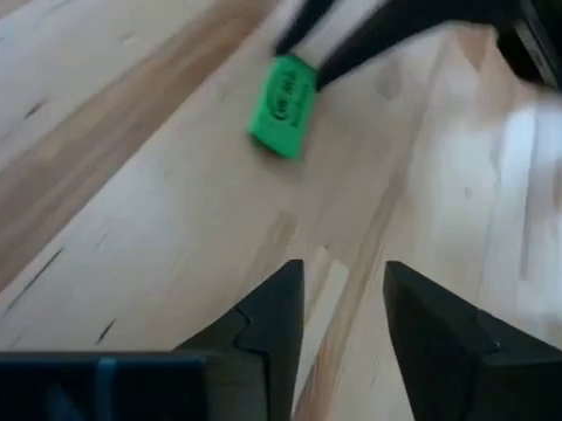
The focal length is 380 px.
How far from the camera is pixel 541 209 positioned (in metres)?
0.283

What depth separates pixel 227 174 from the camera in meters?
0.128

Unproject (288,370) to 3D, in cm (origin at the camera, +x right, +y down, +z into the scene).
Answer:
(0.2, 3.3, 7.8)

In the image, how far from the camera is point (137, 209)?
10.9cm

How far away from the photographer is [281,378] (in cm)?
7.1

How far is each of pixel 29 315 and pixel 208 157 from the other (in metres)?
0.064

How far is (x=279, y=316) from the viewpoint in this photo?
0.071 metres

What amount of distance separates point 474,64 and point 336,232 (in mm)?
209

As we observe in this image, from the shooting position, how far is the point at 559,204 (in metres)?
0.310

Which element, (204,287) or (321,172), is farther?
(321,172)

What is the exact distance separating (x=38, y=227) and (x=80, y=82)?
0.136 feet

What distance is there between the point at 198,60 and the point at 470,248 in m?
0.171

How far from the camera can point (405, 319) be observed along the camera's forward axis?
8.3 centimetres

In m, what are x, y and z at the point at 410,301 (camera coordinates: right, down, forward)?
(0.028, 0.020, 0.079)

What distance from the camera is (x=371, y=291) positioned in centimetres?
15.3

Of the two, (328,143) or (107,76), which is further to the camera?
(328,143)

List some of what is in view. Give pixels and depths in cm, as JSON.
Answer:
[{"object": "eraser", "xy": [282, 105], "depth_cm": 14.6}]

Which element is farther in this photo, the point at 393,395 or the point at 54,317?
the point at 393,395
